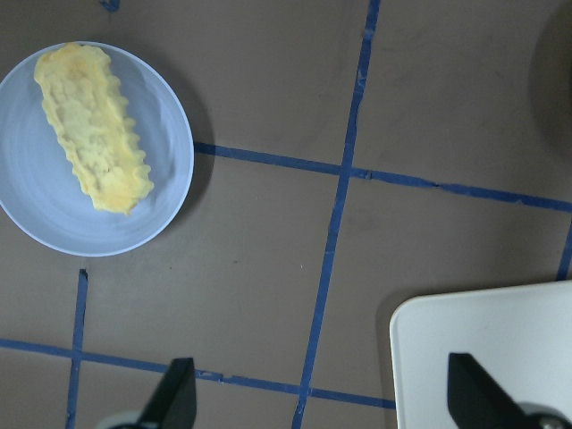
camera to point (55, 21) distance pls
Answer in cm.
Approx. 39.8 cm

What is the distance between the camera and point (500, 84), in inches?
Approx. 15.6 in

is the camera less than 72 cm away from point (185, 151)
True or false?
True

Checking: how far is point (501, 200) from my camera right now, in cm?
Approx. 41.2 cm

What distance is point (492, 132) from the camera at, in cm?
Approx. 40.3 cm

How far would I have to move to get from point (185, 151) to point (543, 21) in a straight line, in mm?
Approx. 361 mm

